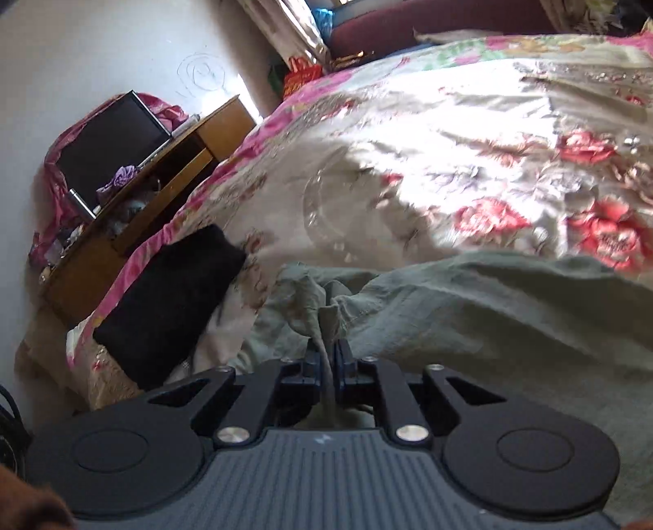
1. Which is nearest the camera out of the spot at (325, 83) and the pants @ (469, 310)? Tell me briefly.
The pants @ (469, 310) is nearer the lens.
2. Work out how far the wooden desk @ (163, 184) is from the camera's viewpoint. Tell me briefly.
49.1 inches, roughly.
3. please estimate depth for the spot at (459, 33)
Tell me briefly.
Depth: 48.9 inches.
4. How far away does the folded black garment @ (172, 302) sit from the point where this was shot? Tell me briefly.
14.6 inches.
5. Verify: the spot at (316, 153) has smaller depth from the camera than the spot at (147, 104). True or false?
true
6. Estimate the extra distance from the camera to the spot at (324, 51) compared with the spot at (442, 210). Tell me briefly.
by 60.4 inches
